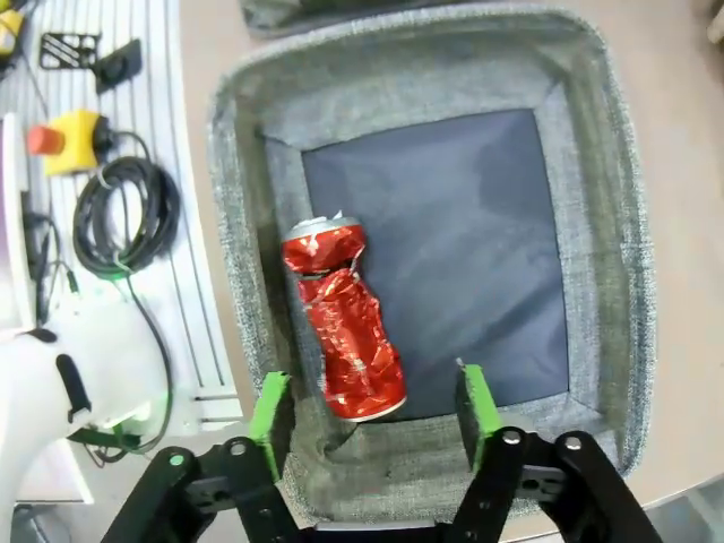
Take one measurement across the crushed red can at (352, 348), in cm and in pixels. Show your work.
True size: about 12.5 cm
Opposite edges: (316, 219), (372, 419)
Size in pixels = sqrt((372 - 316)^2 + (419 - 219)^2) = 208 px
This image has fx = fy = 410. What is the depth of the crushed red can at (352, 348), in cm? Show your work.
Depth = focal length * true size / size in pixels = 410 * 12.5 / 208 = 24.6 cm
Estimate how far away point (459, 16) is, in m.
0.173
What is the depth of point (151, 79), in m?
0.434
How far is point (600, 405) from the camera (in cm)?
25.0
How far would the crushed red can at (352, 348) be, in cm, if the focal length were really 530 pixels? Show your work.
Depth = focal length * true size / size in pixels = 530 * 12.5 / 208 = 31.9 cm
